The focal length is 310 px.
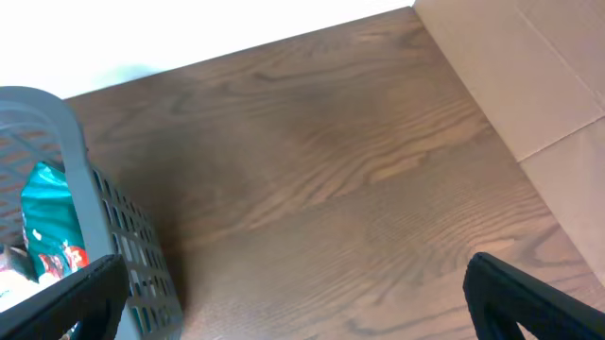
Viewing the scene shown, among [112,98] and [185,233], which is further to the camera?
[112,98]

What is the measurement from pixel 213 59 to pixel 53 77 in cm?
27.7

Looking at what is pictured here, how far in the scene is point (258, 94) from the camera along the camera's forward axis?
59.4 centimetres

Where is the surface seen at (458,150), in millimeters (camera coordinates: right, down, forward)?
(294, -34, 568)

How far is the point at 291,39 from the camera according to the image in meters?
0.65

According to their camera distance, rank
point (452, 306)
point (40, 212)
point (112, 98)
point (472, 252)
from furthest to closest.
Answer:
point (112, 98) > point (472, 252) > point (452, 306) > point (40, 212)

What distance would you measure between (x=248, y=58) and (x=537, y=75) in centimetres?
50.8

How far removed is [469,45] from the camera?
0.58 metres

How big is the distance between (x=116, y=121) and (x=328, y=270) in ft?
1.52

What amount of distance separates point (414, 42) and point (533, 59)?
238 millimetres

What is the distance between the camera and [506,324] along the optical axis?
0.265 ft

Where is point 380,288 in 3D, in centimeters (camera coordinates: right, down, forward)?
(12.5, 18.6, 47.5)

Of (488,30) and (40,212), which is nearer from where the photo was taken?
(40,212)

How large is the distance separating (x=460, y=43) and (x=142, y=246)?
65.5 centimetres

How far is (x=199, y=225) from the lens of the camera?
19.67 inches

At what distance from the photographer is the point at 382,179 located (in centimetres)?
54.0

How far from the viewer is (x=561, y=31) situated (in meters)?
0.43

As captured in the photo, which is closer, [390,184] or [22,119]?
[22,119]

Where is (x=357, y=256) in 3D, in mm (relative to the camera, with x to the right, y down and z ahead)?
(93, 141, 491)

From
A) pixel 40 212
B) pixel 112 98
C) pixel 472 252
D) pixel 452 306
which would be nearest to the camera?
pixel 40 212

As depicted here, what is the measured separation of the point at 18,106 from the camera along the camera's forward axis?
0.847 feet

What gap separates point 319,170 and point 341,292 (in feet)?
0.67

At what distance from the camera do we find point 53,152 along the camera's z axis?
0.33 meters
